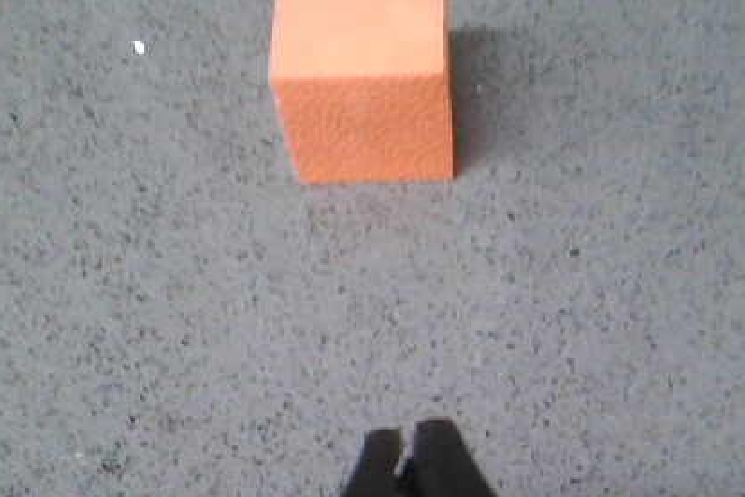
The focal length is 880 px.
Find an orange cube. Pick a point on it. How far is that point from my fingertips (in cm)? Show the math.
Where the fingertips would meet: pixel (430, 494), depth ≈ 11.7 cm
Orange cube: pixel (360, 54), depth ≈ 28.8 cm
Forward = object depth - fingertip depth = 28.8 - 11.7 = 17.1 cm
Right of the fingertips ≈ -1.8 cm
Down from the fingertips ≈ -9.6 cm
Total distance = √(forward² + right² + down²) = √(17.1² + (-1.8)² + (-9.6)²) = 19.7 cm
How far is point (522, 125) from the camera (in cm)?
34.5
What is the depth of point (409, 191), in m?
0.331
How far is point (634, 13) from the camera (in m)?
0.372
